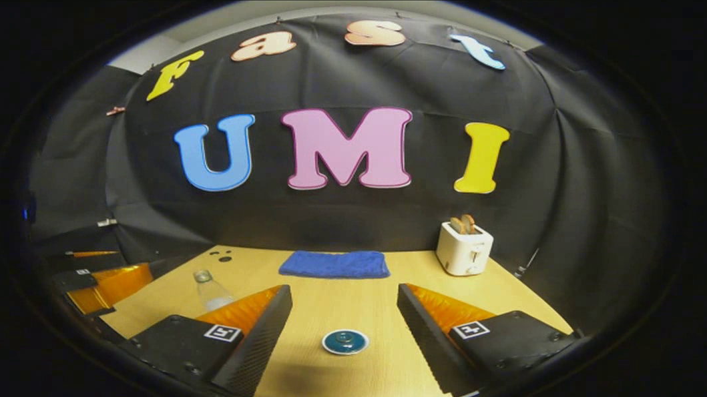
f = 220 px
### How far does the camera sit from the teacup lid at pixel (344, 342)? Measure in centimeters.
33.2cm

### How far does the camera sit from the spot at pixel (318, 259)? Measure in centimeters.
72.3cm

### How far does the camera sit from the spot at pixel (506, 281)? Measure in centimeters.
51.3cm

